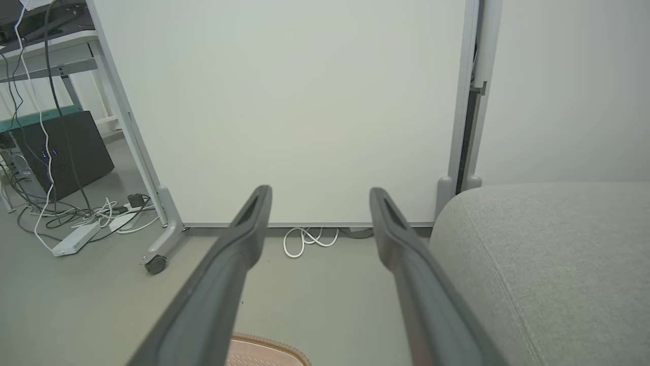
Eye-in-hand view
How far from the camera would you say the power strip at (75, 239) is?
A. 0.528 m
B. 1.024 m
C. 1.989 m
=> B.
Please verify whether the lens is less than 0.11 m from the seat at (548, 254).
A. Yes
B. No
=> B.
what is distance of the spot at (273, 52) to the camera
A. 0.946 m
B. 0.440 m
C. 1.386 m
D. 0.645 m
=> D.
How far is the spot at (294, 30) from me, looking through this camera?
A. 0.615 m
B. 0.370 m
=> A.
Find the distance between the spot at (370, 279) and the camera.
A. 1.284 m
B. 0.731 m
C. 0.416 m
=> B.
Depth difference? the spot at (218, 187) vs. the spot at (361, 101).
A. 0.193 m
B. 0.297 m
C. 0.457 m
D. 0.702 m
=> A.
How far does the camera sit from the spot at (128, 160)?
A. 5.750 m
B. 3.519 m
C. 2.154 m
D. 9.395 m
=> C.
